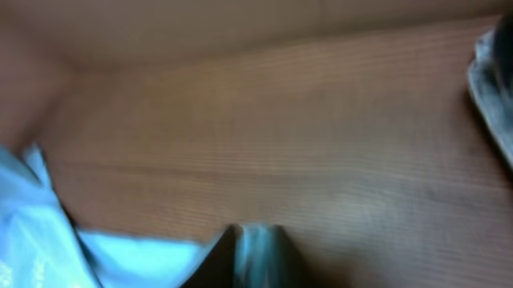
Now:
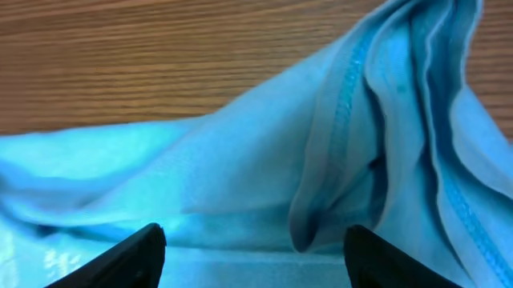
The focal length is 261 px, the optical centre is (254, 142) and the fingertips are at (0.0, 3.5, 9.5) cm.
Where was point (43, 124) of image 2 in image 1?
[140, 229]
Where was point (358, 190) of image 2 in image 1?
out of view
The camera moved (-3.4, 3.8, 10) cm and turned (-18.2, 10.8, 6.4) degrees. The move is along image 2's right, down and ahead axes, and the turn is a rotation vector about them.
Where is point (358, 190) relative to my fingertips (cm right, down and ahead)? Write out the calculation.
Same point in image 1: out of view, so can't triangulate
Depth by eye ≈ 11.4 cm
Right of the camera = (x − centre x) × depth ÷ focal length = (358 − 254) × 11.4 ÷ 261 = 4.5 cm
Down from the camera = (y − centre y) × depth ÷ focal length = (190 − 142) × 11.4 ÷ 261 = 2.1 cm
Offset = (right, down, depth) − fingertips = (4.5, 2.1, 11.4) − (0.0, 3.5, 9.5) = (4.5, -1.4, 1.9) cm
If I closed now, would that point be between the fingertips? no
